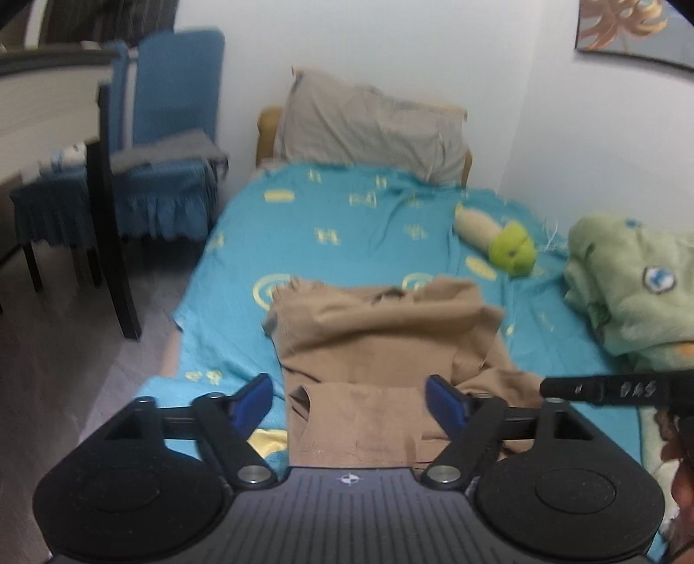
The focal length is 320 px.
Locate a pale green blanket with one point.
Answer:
[633,282]

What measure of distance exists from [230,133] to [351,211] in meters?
0.81

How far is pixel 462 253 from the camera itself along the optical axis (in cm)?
61.8

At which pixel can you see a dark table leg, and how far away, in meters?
(115, 242), 0.639 meters

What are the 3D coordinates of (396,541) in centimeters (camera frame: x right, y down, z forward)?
(0.8, 3.9, 4.2)

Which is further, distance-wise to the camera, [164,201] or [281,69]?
[281,69]

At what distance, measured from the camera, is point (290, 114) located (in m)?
0.95

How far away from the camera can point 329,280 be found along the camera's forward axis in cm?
45.7

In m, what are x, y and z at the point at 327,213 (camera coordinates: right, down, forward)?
(-0.047, -0.188, 0.662)

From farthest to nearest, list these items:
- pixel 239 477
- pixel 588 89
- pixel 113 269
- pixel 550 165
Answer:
1. pixel 550 165
2. pixel 588 89
3. pixel 113 269
4. pixel 239 477

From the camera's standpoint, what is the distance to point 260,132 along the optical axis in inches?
40.21

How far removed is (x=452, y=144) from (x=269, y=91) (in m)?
0.73

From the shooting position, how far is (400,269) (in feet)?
1.69

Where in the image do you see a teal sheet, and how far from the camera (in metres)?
(347,226), 0.625 metres

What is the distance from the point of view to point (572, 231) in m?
0.53

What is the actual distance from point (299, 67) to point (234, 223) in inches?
29.78

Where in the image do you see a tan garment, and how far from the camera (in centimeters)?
(372,342), 29.1 centimeters

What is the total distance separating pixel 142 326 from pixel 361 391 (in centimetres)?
89.0

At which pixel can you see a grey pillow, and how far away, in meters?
(372, 126), 0.973 meters

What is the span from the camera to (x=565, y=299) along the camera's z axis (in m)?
0.56

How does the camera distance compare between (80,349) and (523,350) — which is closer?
(523,350)

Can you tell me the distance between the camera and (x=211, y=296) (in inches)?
15.65
